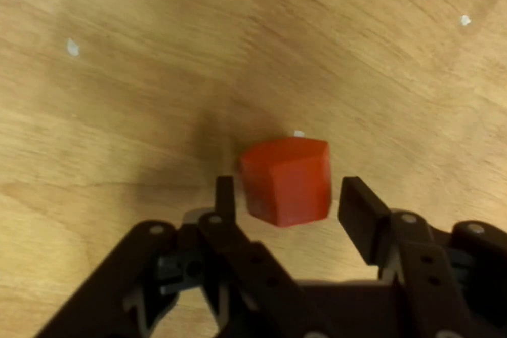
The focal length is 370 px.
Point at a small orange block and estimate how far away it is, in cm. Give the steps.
Pixel: (285, 163)
Endpoints: (244, 190), (330, 173)
Size in the image = sqrt((330 - 244)**2 + (190 - 173)**2) = 88 px
Actual size ~ 3.7 cm
Distance from the camera = focal length * actual size / size in the image = 370 * 3.7 / 88 = 15.6 cm
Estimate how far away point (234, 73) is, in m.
0.164
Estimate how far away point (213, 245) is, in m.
0.109
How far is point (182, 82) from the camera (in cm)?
16.0
